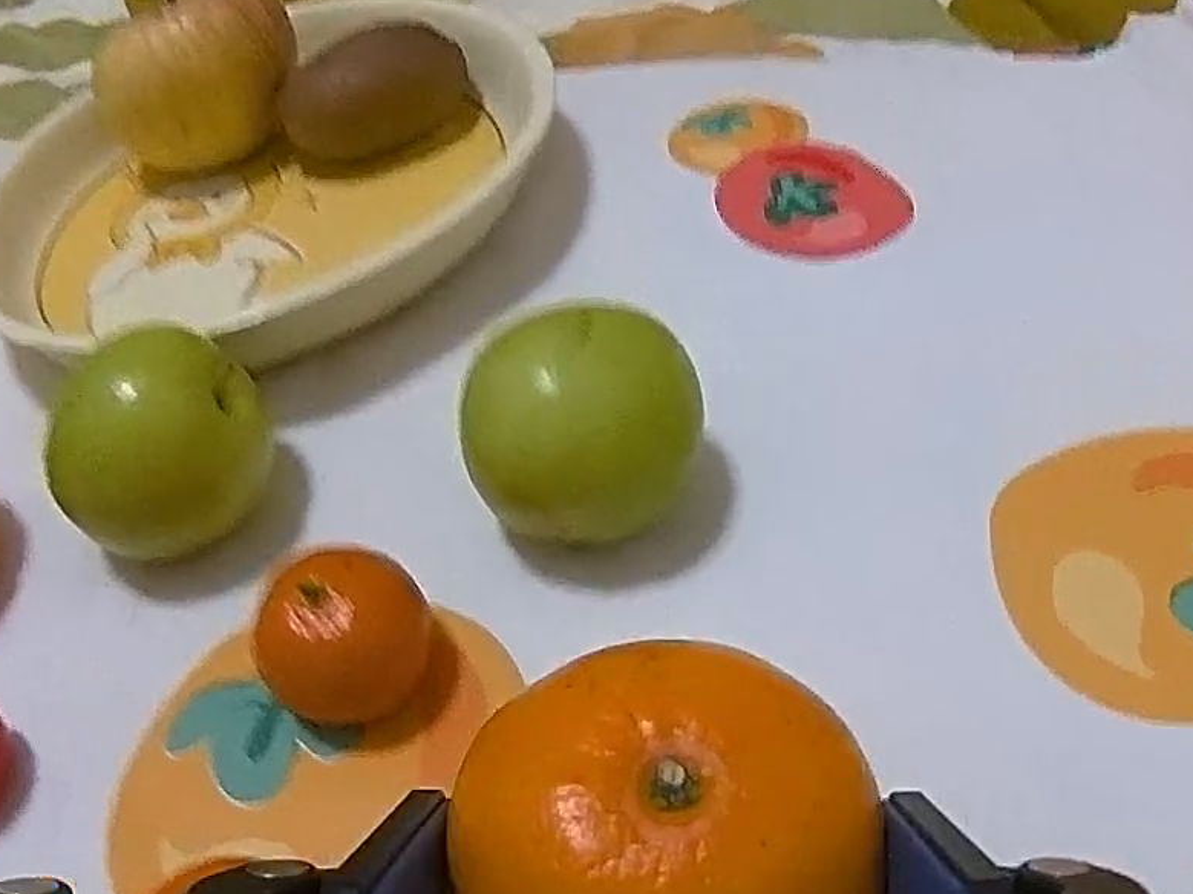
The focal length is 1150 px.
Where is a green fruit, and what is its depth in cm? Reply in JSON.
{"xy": [584, 400], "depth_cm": 22.6}
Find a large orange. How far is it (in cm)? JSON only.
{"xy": [660, 835], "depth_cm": 11.7}
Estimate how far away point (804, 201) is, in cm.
33.4
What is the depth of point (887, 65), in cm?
38.7
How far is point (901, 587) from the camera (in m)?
0.244
